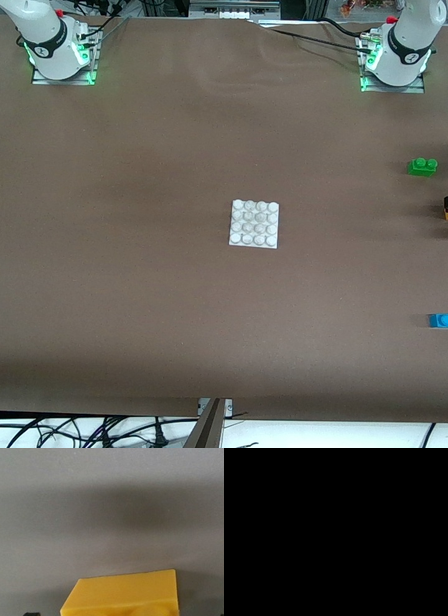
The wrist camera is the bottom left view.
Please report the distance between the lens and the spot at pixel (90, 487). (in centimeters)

18.1 cm

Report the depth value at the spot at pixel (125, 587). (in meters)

0.176 m

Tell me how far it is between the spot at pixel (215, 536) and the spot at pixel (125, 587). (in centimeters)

6.2 cm

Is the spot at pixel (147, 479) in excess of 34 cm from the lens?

no

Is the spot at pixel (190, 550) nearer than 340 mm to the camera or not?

yes

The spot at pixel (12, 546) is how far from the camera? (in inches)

7.9 in

